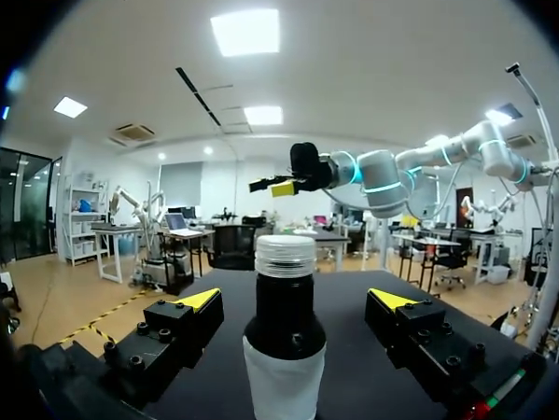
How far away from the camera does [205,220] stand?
3.60m

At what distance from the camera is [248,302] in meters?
0.44

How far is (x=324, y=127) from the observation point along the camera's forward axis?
2.78 m

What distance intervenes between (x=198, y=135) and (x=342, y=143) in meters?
2.45

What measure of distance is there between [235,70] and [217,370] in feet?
6.87

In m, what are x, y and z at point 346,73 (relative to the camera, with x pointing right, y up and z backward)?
(0.635, 1.351, -1.520)

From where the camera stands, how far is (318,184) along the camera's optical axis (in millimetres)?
425

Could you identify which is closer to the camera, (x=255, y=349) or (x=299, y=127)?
(x=255, y=349)

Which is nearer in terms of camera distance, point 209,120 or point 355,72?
point 355,72

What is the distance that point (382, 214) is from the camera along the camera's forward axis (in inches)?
17.77

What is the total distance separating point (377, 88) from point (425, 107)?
785mm

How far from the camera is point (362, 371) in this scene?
0.611 feet

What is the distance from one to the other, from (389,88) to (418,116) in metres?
0.80

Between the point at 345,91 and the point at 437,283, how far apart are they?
3.28 metres

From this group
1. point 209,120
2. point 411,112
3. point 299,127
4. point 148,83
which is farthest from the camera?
point 299,127

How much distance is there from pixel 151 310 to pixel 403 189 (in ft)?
1.74

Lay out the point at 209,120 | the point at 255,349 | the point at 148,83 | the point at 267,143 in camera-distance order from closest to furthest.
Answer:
the point at 255,349 → the point at 148,83 → the point at 209,120 → the point at 267,143

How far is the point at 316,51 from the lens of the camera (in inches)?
50.18

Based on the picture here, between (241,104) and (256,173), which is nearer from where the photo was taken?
(241,104)

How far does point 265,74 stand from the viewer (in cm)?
162.5

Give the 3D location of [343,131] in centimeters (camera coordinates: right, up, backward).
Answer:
(100.7, 126.1, -285.1)

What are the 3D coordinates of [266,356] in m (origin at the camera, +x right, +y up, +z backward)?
(-0.009, -0.089, -0.097)

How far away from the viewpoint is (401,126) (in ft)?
7.83
